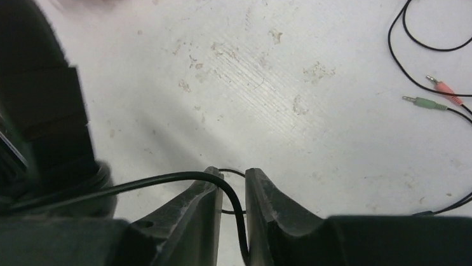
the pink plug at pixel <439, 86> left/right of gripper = right
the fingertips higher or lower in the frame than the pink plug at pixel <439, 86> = lower
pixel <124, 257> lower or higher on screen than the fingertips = lower
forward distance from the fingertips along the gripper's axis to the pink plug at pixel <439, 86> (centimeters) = 16.0
